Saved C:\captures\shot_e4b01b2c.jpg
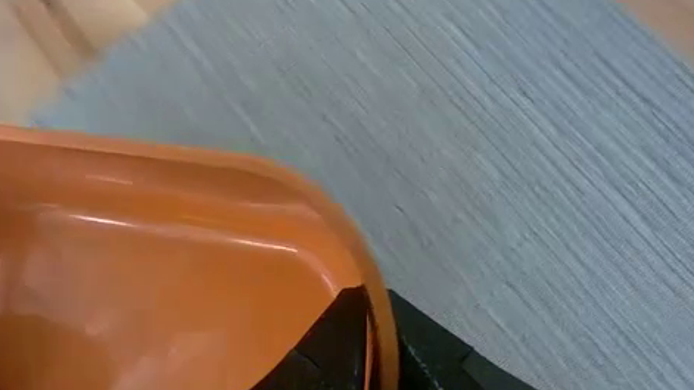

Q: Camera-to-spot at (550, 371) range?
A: It's roughly 7.3 in from the lens.
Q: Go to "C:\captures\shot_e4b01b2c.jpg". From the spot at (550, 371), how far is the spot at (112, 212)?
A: I get 6.8 in.
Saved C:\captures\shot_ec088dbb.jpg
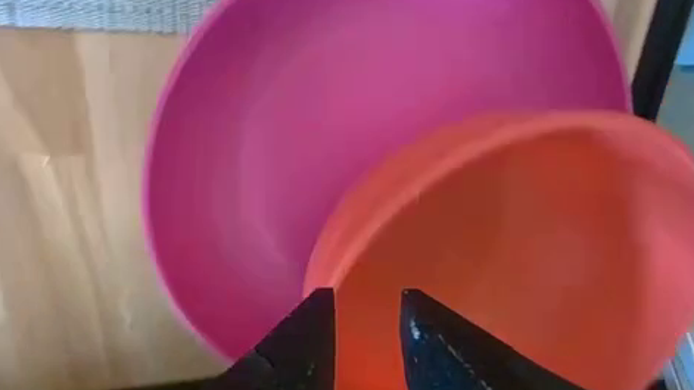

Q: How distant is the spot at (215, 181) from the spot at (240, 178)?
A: Just about 0.4 in.
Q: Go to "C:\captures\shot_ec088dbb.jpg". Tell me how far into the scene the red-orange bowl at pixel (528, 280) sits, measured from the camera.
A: Maybe 7.9 in.
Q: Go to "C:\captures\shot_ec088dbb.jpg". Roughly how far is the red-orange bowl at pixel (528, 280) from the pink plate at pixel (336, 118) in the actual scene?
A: 4.1 in or so.
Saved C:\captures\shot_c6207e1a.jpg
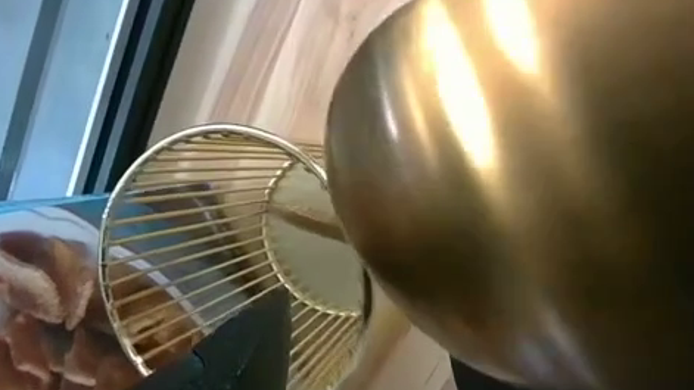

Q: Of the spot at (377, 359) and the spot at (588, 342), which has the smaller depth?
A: The spot at (588, 342) is closer to the camera.
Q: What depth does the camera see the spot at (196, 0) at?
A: The spot at (196, 0) sits about 9.0 in away.
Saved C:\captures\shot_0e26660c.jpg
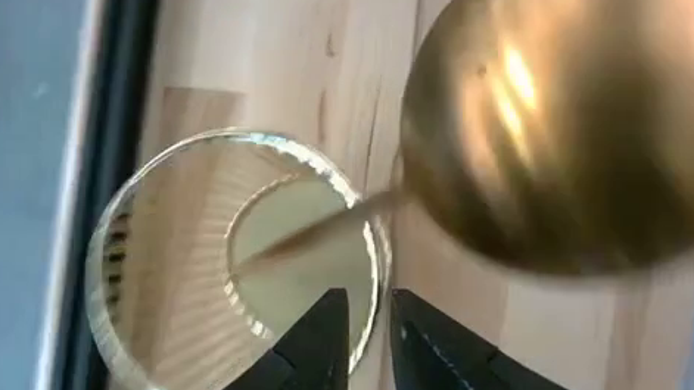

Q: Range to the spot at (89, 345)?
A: The depth is 8.6 in.
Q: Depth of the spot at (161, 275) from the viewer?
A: The spot at (161, 275) sits about 9.1 in away.
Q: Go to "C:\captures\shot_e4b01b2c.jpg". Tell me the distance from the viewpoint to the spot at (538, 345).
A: The depth is 7.5 in.
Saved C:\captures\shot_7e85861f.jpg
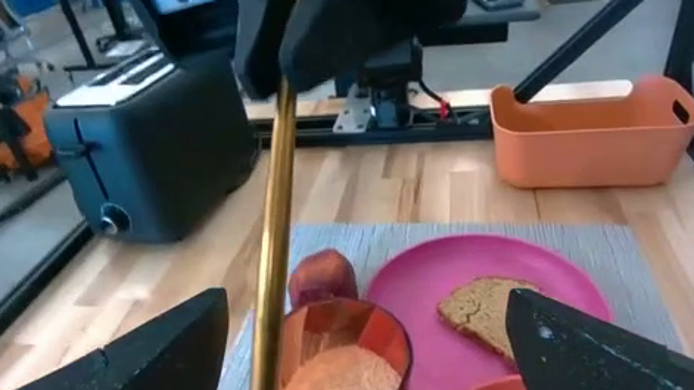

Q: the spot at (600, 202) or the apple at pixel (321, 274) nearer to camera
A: Closer: the apple at pixel (321, 274)
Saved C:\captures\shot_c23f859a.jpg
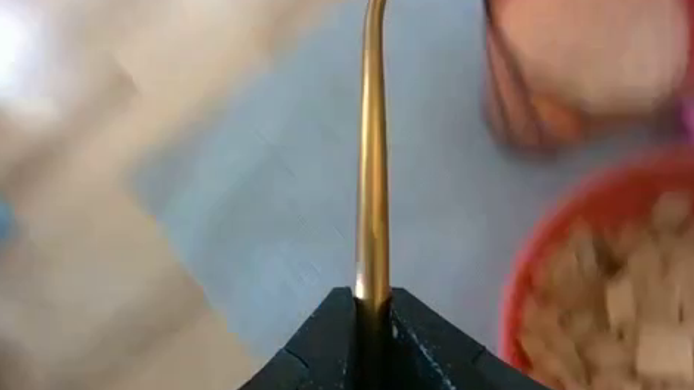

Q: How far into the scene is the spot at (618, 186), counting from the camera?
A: 7.8 in from the camera.
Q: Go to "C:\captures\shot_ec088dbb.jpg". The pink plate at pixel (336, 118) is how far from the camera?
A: 7.4 in.
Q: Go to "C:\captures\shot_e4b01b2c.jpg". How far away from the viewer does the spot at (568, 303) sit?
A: It's about 7.6 in away.
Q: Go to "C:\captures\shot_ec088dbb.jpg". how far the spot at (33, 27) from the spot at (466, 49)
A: They're about 6.0 in apart.
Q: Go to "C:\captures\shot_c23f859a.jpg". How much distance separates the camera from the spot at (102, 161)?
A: Around 12.1 in.
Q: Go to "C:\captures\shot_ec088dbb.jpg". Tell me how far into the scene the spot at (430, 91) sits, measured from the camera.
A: It's roughly 7.6 in from the lens.
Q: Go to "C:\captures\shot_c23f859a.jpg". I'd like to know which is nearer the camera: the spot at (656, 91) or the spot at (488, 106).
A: Closer: the spot at (656, 91)
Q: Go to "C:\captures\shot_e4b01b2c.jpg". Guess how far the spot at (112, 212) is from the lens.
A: The depth is 6.1 in.
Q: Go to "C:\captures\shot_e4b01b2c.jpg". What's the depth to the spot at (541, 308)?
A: The depth is 7.6 in.
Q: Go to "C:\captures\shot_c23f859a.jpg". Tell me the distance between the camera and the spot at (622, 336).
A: Depth: 8.2 in.
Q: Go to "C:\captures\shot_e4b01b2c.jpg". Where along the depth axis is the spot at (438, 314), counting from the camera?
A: Around 7.7 in.
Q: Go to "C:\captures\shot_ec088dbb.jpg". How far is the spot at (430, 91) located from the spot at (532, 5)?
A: Roughly 1.8 in.
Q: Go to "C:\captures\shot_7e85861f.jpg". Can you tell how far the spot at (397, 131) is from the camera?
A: Somewhere near 27.8 in.
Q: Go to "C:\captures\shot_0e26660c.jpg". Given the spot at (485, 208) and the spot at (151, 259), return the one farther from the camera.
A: The spot at (151, 259), by depth.
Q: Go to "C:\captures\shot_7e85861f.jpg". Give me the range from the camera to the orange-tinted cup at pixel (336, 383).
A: Looks like 11.2 in.
